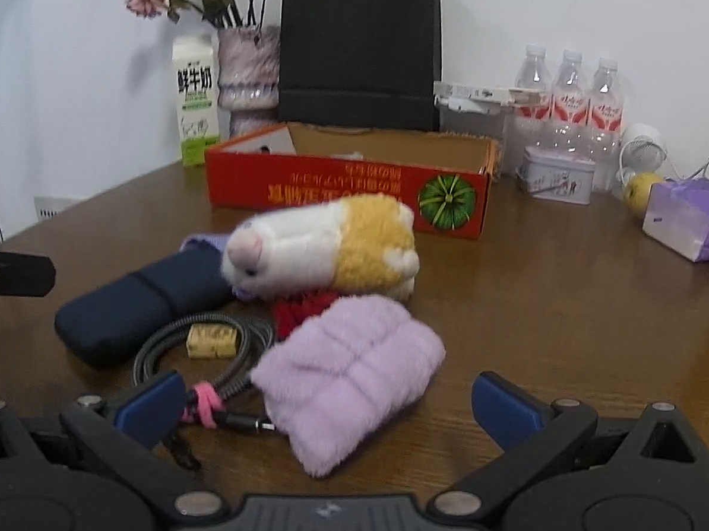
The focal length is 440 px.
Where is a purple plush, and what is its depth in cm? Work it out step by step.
Pixel: (363, 360)
Endpoints: (304, 322), (385, 420)
Size in pixels = sqrt((385 - 304)^2 + (420 - 322)^2) = 127 px
Actual size: about 5.7 cm
Distance = focal length * actual size / size in pixels = 440 * 5.7 / 127 = 19.7 cm
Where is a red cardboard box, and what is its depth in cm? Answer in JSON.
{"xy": [287, 164], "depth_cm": 46.9}
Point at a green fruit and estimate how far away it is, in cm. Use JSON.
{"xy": [446, 199], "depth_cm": 42.6}
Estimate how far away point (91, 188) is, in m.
1.095
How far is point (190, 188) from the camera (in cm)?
61.5
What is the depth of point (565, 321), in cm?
30.0
